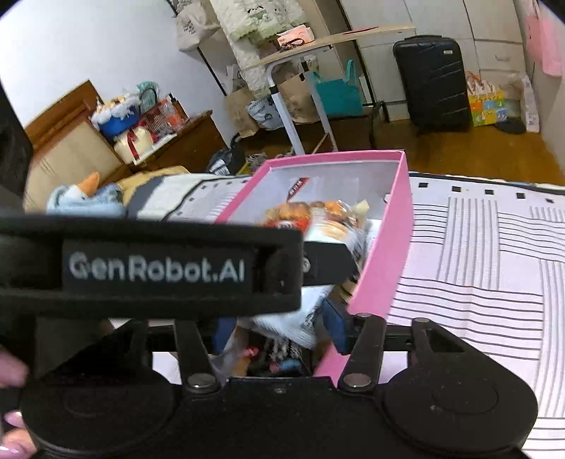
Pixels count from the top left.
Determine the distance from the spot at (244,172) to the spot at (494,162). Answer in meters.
Just about 1.193m.

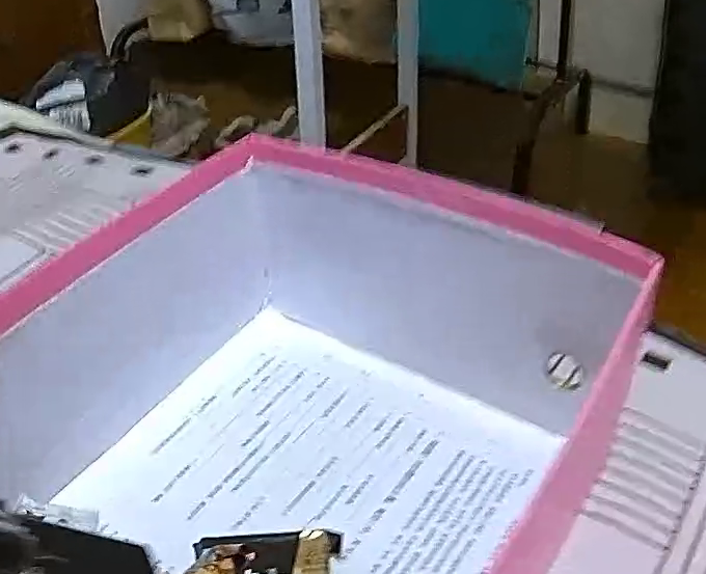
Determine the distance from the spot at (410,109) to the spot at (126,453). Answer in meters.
Just about 1.035m.

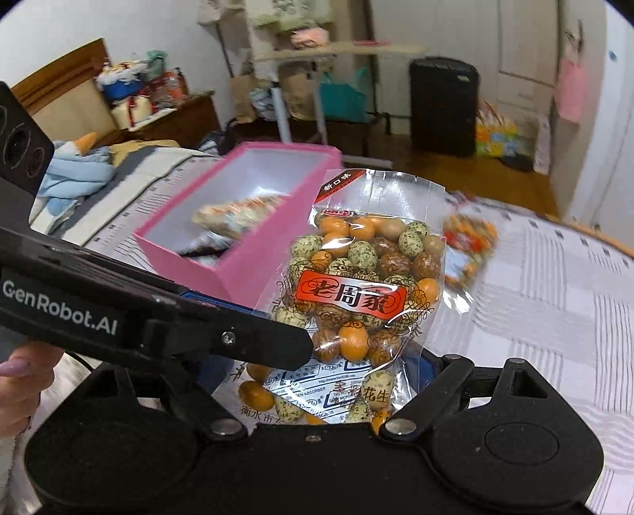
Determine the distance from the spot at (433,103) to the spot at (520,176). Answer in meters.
Just about 0.607m.

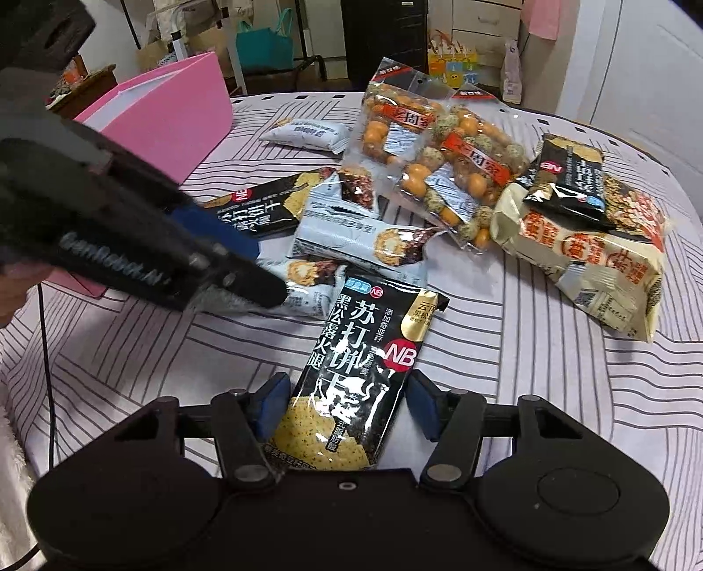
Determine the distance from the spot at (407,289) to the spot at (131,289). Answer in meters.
Just about 0.123m.

